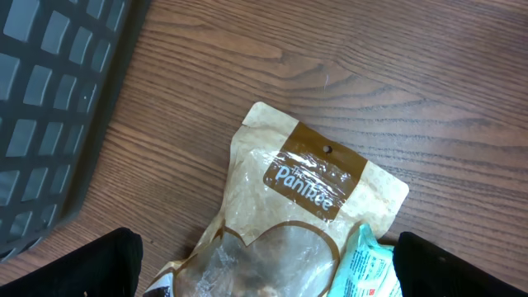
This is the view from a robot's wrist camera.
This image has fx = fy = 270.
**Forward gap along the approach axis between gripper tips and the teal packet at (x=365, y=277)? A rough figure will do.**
7cm

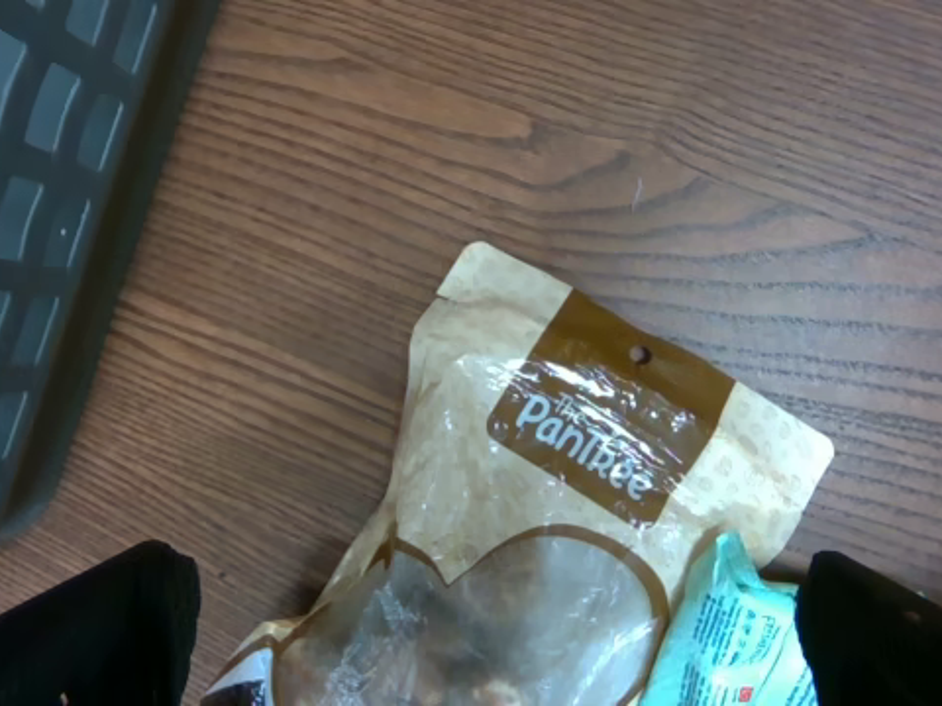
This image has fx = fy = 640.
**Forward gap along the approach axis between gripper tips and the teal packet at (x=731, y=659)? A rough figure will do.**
7cm

